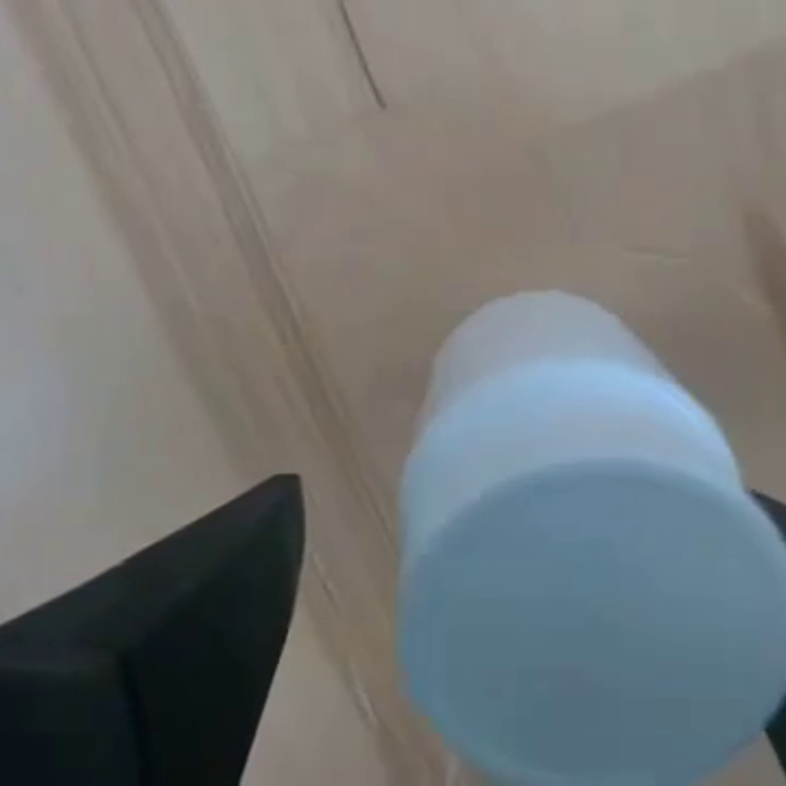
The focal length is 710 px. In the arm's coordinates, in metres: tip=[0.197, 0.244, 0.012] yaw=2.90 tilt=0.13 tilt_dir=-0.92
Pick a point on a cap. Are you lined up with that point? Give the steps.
Cap: at (708, 546)
Spot straight below the gripper: (512, 429)
Error right in the image: about 0.017 m
Error up in the image: about 0.018 m (as if seen from straight overhead; perspective puts the point's pixel below the landing spot)
Image right, in the arm's axes = (cos(yaw), sin(yaw)) = (cos(2.90), sin(2.90)) = (-0.971, 0.239)
Image up, in the arm's axes = (-sin(yaw), cos(yaw)) = (-0.239, -0.971)
Move = error right * image right + error up * image up = 0.017 * (-0.971, 0.239) + 0.018 * (-0.239, -0.971) = (-0.021, -0.013) m
New position = tip + move = (0.197, 0.244) + (-0.021, -0.013) = (0.176, 0.231) m
Distance to move = sqrt((-0.021)^2 + (-0.013)^2) = 0.025 m
Lined up (within 0.02 m)? 0.025 >= 0.02, so no
